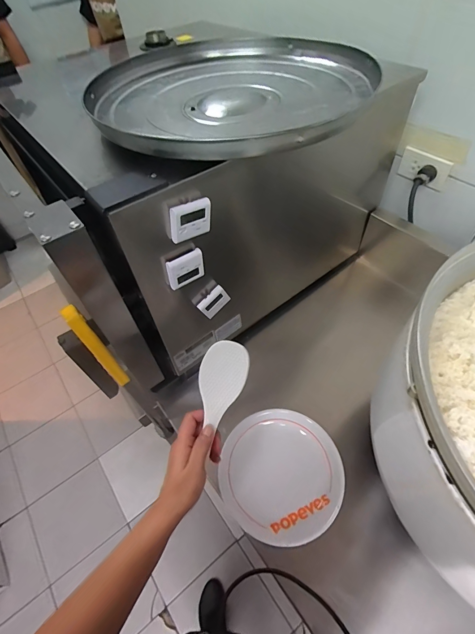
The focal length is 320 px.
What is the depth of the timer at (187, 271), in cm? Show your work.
Edges: (167, 277), (203, 260)
Physical size ≈ 6.3 cm
Size in pixels = √((203 − 167)² + (277 − 260)²) = 40 px
Distance = focal length × physical size / size in pixels = 320 × 6.3 / 40 = 50.4 cm
